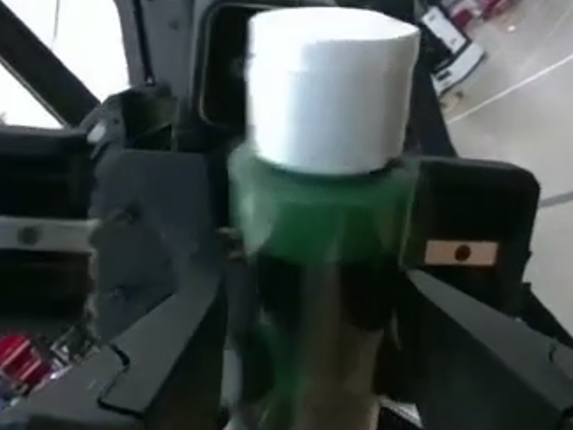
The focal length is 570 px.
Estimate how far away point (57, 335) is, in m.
0.176
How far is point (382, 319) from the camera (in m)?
0.099
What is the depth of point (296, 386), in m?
0.099
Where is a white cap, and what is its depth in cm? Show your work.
Pixel: (331, 85)
Endpoints: (246, 91), (411, 91)
Apparent span = 411 - 246 = 165 px
Physical span ≈ 2.6 cm
Depth = focal length · physical span / apparent span = 570 · 2.6 / 165 = 9.0 cm
